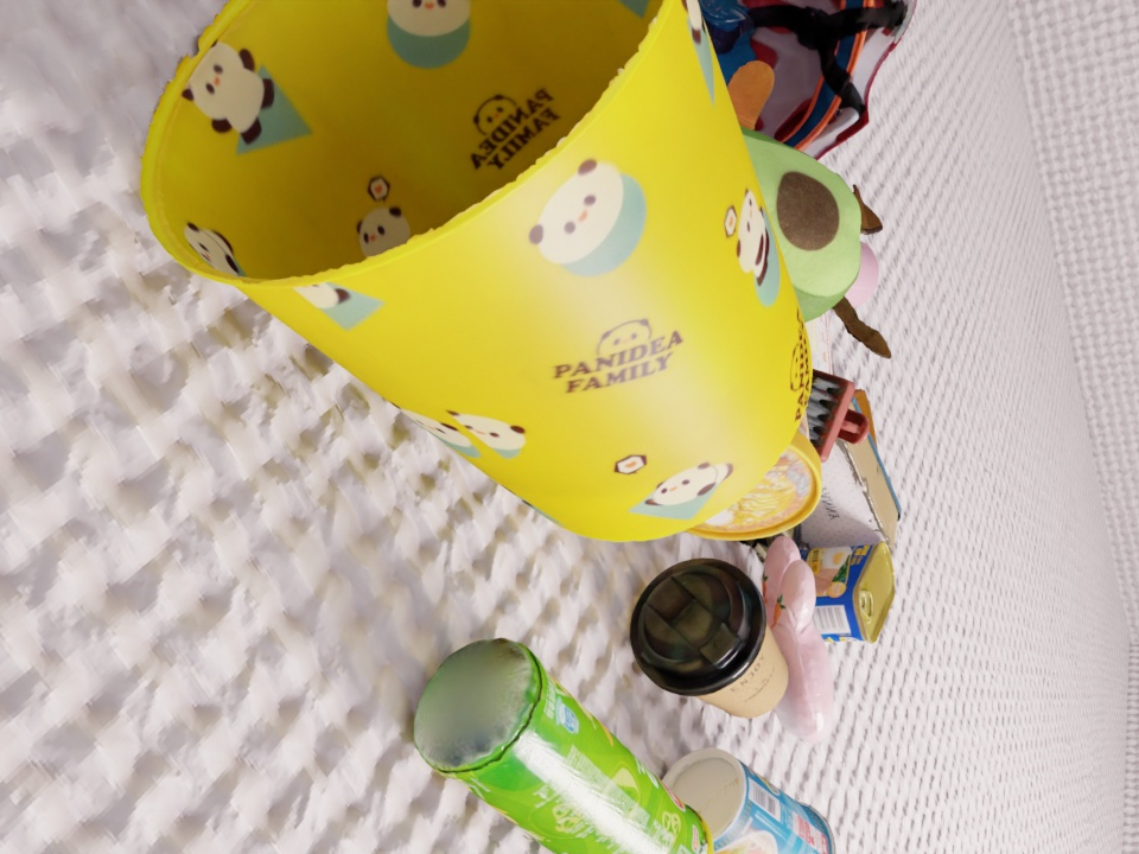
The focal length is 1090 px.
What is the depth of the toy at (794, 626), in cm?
85.6
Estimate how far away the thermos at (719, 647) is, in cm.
74.9
